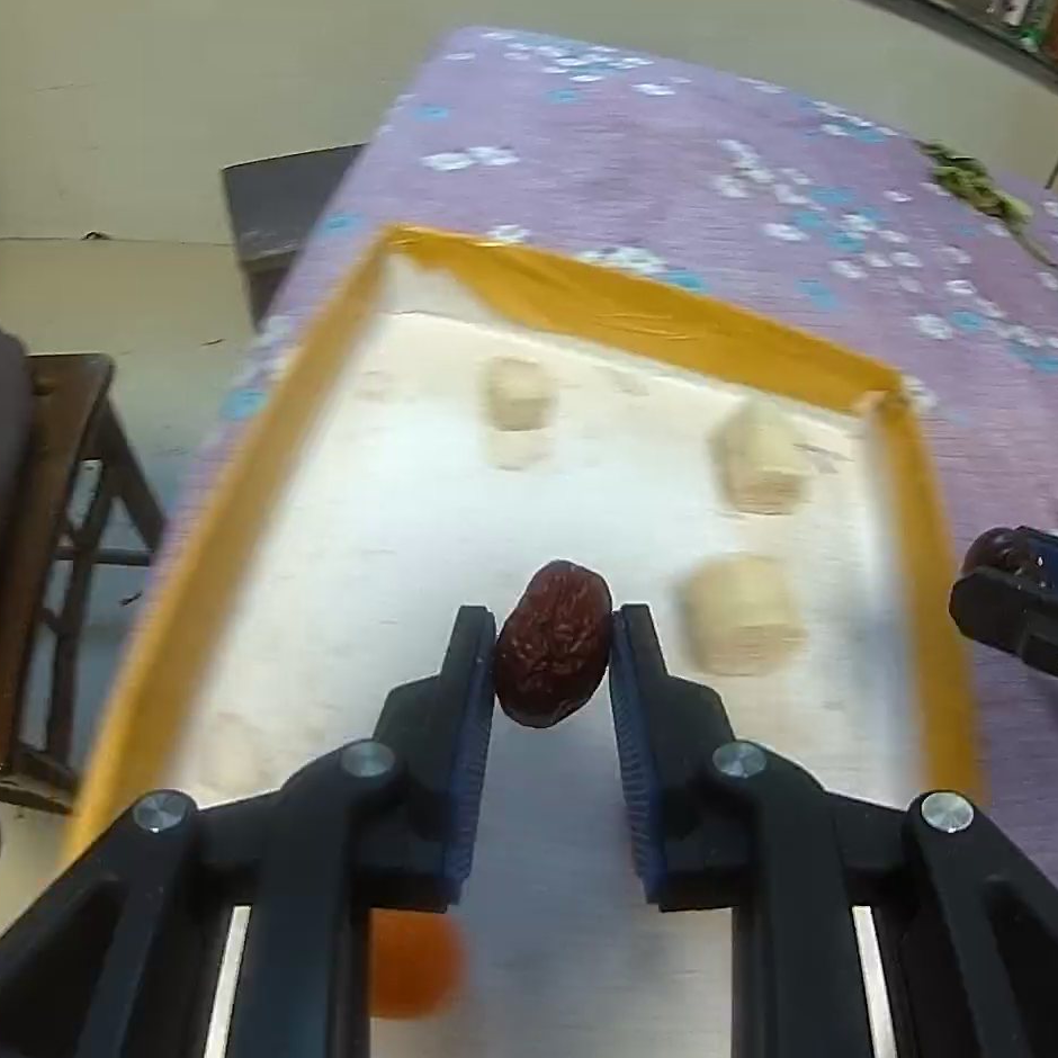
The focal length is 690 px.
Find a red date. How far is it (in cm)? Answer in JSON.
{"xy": [549, 658], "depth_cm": 10.7}
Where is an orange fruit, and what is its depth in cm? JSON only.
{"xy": [419, 953], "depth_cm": 12.1}
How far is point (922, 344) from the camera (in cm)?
35.6
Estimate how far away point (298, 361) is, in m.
0.203
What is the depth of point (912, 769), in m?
0.189
